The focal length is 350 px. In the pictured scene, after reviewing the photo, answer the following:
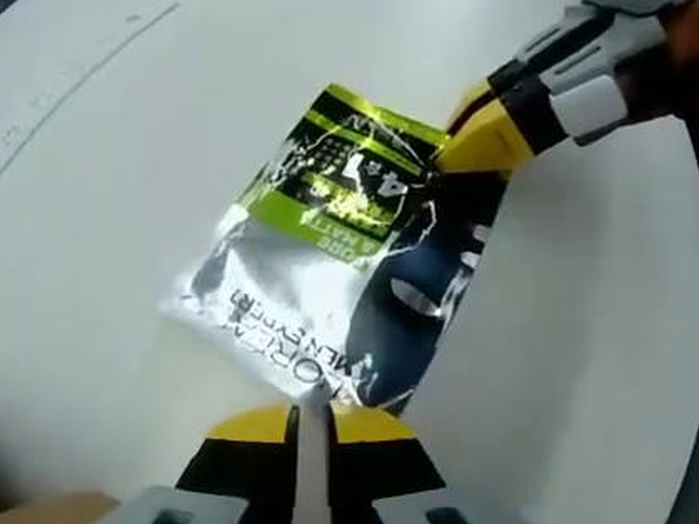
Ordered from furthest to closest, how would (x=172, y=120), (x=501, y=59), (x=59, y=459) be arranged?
(x=501, y=59)
(x=172, y=120)
(x=59, y=459)

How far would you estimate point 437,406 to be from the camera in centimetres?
14.2

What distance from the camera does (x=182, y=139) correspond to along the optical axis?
18.4 cm

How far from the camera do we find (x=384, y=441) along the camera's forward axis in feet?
0.280

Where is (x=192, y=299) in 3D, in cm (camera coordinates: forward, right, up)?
(15.0, -7.1, -1.8)

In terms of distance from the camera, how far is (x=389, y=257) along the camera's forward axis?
0.543 ft

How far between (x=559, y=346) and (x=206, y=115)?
23.8 cm

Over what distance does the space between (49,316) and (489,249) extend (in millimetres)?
236

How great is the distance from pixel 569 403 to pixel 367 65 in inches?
9.36

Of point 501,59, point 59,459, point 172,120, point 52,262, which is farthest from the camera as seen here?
point 501,59

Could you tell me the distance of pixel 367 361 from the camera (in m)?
0.147

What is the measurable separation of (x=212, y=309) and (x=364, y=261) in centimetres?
7.3

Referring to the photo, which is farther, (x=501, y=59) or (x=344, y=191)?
(x=501, y=59)

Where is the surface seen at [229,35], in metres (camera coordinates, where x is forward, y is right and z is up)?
(0.226, -0.088, 0.178)

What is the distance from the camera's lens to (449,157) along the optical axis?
0.166 m

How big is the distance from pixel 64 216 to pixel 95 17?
0.288m

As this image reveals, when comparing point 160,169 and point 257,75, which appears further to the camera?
point 257,75

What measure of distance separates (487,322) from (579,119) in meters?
0.100

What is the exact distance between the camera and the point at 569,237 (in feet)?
0.588

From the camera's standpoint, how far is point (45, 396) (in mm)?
122

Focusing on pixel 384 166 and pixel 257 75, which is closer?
pixel 384 166

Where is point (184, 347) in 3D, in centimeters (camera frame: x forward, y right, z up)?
(14.2, -7.2, -3.9)

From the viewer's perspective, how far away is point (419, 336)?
0.502ft
